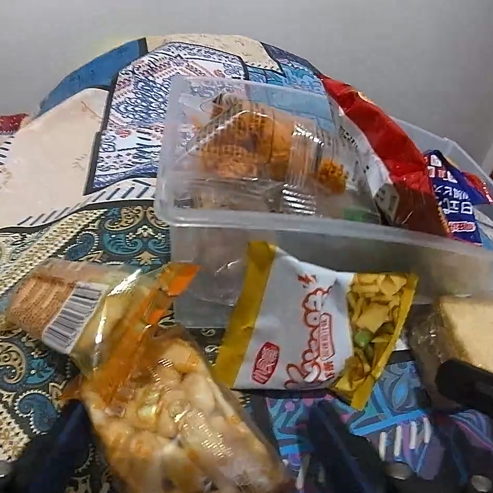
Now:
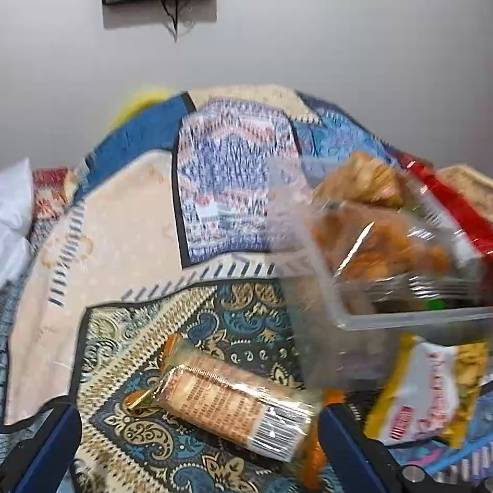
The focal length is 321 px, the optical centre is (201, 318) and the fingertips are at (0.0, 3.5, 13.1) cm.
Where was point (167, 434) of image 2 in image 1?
[22, 357]
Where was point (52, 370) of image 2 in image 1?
out of view
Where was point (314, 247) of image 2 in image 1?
[171, 143]
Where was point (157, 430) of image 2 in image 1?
[14, 352]
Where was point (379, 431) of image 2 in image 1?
[235, 369]
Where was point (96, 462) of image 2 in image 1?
out of view
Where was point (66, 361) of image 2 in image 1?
out of view
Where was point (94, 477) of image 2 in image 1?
out of view
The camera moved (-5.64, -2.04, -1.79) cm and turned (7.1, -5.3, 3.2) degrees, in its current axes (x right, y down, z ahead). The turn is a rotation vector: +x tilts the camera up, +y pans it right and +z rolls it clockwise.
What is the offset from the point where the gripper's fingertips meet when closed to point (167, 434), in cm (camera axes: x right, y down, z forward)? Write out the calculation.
Same point in image 1: (22, 357)
Lens distortion: too large to triangulate
Depth by eye: about 16.3 cm
Right of the camera: about -1.9 cm
Down from the camera: about 6.2 cm
From the fingertips = (right, down, depth) - fingertips = (-1.9, 6.2, 16.3) - (0.0, 3.5, 13.1) = (-1.9, 2.7, 3.2) cm
Between the fingers? no
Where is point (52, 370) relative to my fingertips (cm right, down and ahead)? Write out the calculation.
Same point in image 1: out of view, so can't triangulate
Depth by eye: about 18.9 cm
Right of the camera: about -9.6 cm
Down from the camera: about 3.3 cm
From the fingertips = (right, down, depth) - fingertips = (-9.6, 3.3, 18.9) - (0.0, 3.5, 13.1) = (-9.6, -0.2, 5.8) cm
Between the fingers? no
